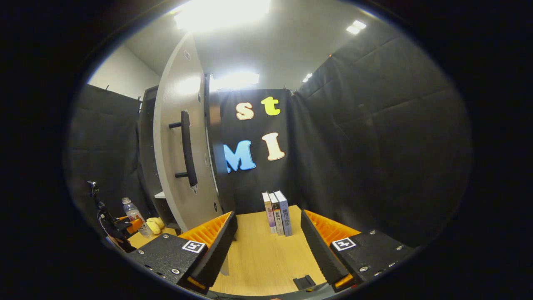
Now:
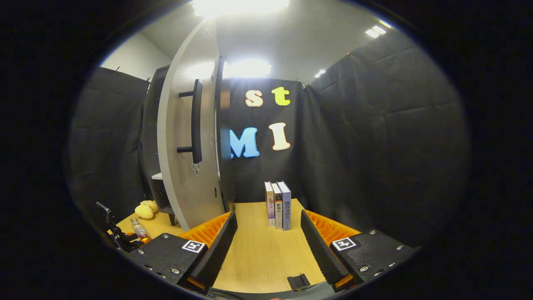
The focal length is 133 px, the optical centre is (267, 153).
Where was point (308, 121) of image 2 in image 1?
[300, 128]
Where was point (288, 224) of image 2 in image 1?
[289, 230]
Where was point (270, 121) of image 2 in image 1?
[263, 132]
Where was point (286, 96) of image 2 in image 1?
[276, 106]
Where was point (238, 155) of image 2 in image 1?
[235, 168]
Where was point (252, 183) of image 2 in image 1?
[251, 195]
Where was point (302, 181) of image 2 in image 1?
[300, 188]
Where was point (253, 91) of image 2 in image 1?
[243, 103]
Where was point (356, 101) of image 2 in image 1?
[343, 104]
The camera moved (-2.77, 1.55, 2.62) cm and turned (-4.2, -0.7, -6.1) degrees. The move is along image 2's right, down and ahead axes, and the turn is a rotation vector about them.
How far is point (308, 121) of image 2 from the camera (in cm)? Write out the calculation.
In image 1: (300, 128)
Lens distortion: too large to triangulate
Depth ~ 115.3 cm
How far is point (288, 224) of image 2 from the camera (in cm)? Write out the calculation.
In image 1: (289, 230)
Lens distortion: too large to triangulate
Depth ~ 52.7 cm
